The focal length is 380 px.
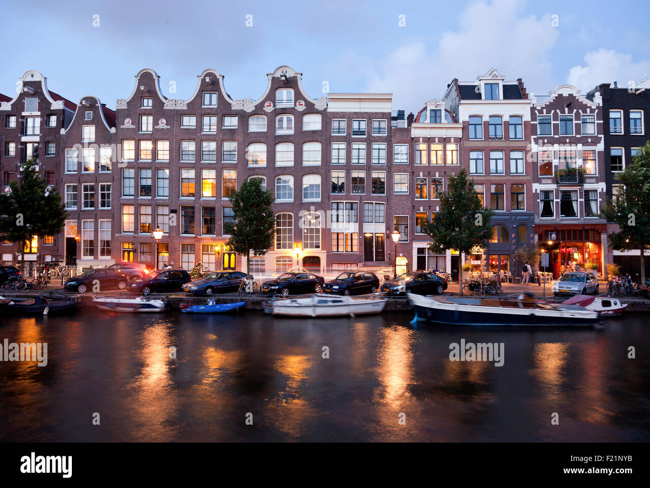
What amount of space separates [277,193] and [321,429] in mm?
32931

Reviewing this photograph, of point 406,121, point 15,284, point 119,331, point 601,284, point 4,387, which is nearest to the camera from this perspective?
point 4,387

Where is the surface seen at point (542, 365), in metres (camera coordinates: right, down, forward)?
(7.35, 4.10, 12.71)

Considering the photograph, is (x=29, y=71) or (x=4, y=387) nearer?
(x=4, y=387)

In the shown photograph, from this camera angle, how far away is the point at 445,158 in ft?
127

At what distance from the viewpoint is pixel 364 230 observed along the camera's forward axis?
126 ft

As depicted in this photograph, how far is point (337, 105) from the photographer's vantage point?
3893 centimetres

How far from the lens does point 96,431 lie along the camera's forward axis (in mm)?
8071

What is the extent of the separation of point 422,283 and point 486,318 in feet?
23.9

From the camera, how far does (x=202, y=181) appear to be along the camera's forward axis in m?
39.6

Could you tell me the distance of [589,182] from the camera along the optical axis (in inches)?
1469

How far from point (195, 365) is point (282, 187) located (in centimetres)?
2854

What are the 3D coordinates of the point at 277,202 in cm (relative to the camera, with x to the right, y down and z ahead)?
(-491, -425, 3895)

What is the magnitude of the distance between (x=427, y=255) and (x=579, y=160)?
17.6 metres

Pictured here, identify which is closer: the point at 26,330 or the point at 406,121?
the point at 26,330

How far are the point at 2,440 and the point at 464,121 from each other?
40707 mm

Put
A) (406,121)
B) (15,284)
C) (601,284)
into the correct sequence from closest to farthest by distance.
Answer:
(15,284) < (601,284) < (406,121)

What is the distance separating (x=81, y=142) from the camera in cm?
3996

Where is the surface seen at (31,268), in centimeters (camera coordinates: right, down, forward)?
(-2668, 220, 3425)

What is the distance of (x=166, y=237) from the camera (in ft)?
129

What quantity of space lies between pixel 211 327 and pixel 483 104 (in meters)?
34.6

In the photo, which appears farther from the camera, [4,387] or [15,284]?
[15,284]
